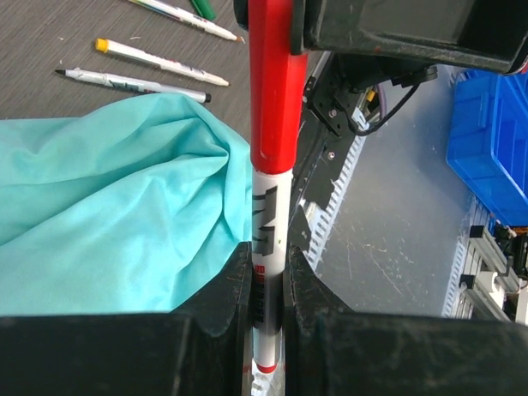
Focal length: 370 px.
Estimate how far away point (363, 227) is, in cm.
52.4
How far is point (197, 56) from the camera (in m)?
0.36
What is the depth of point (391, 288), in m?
0.56
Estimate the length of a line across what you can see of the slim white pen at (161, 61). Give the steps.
Actual span ≈ 12.8 cm
Edges: (96, 43), (228, 81)
Apparent span = √((228 - 96)² + (81 - 43)²) = 137 px
